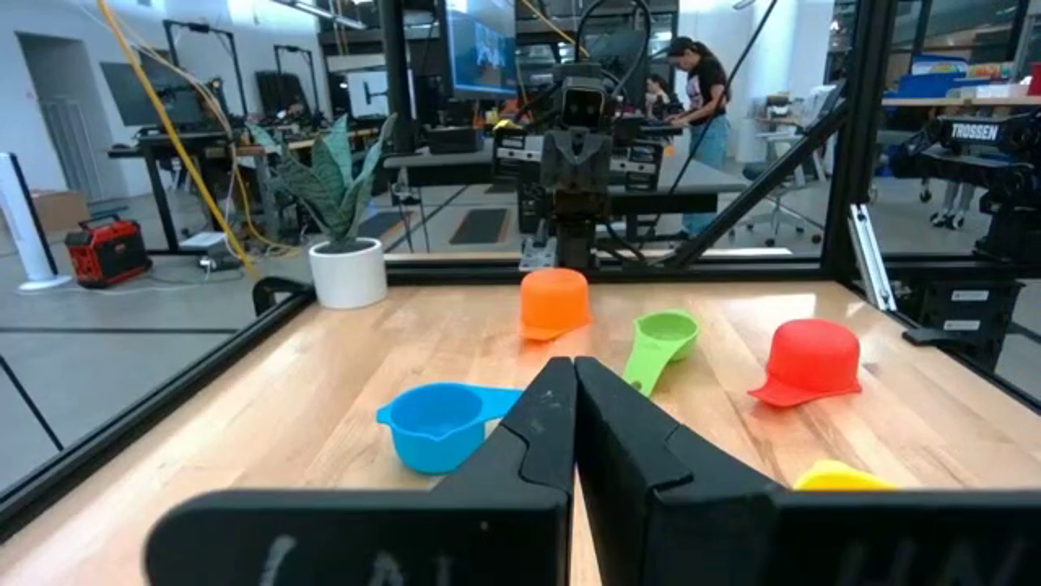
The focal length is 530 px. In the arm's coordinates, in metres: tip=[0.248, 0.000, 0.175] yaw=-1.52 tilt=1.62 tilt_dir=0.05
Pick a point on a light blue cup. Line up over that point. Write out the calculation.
Light blue cup: at (439, 414)
Where the gripper would land: below the picture
Gap right in the picture ≈ -0.083 m
Gap up in the picture ≈ 0.269 m
Picture right, in the arm's axes = (cos(yaw), sin(yaw)) = (cos(-1.52), sin(-1.52)) = (0.051, -0.999)
Picture up, in the arm's axes = (-sin(yaw), cos(yaw)) = (0.999, 0.051)
Move = gap right * picture right + gap up * picture up = -0.083 * (0.051, -0.999) + 0.269 * (0.999, 0.051) = (0.264, 0.097) m
New position = tip + move = (0.248, 0.000) + (0.264, 0.097) = (0.512, 0.097) m
Distance to move = sqrt(0.264^2 + 0.097^2) = 0.281 m
Lined up to begin with (within 0.02 m)? 0.281 >= 0.02, so no
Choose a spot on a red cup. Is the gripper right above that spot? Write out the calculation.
Red cup: at (815, 352)
Where the gripper would land: below the picture
Gap right in the picture ≈ 0.235 m
Gap up in the picture ≈ 0.321 m
Picture right, in the arm's axes = (cos(yaw), sin(yaw)) = (cos(-1.52), sin(-1.52)) = (0.051, -0.999)
Picture up, in the arm's axes = (-sin(yaw), cos(yaw)) = (0.999, 0.051)
Move = gap right * picture right + gap up * picture up = 0.235 * (0.051, -0.999) + 0.321 * (0.999, 0.051) = (0.333, -0.218) m
New position = tip + move = (0.248, 0.000) + (0.333, -0.218) = (0.581, -0.218) m
Distance to move = sqrt(0.333^2 + (-0.218)^2) = 0.398 m
Lined up (within 0.02 m)? 0.398 >= 0.02, so no
